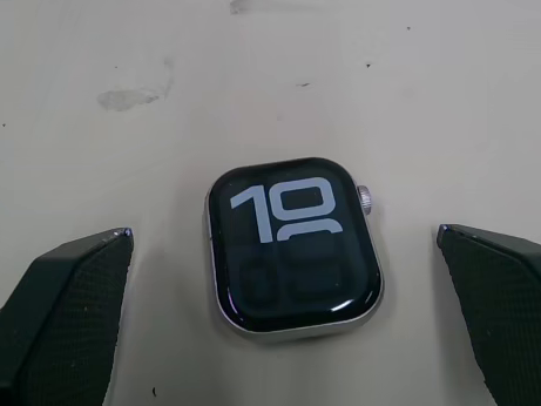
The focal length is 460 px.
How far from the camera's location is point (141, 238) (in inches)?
4.58

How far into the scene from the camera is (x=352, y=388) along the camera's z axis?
0.321ft

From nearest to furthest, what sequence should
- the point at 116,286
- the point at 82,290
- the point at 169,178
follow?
the point at 82,290, the point at 116,286, the point at 169,178

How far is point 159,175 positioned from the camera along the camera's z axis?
0.13 metres

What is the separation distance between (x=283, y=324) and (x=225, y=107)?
0.231ft

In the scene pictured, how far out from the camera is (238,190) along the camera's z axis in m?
0.11

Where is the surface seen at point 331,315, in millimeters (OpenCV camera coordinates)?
(12, 23, 95)

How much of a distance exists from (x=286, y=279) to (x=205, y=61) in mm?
84

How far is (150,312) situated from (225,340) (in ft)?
0.06

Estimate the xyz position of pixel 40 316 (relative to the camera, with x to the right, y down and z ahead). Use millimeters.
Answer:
(-31, 16, 62)

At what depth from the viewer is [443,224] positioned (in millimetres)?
110

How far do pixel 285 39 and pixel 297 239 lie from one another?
8.0 centimetres

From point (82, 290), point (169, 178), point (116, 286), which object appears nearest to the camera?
point (82, 290)

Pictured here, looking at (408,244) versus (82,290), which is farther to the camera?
(408,244)

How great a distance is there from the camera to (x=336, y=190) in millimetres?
108

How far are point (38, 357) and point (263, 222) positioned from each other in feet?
0.18

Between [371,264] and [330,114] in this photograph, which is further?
[330,114]

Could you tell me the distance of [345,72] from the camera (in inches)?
5.65

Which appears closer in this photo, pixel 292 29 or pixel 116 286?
pixel 116 286

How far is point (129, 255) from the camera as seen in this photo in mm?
105

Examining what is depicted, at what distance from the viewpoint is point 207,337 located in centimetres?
10.3

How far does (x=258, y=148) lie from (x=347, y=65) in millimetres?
41

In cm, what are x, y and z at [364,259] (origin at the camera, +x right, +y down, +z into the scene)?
(2.0, 1.2, 10.0)
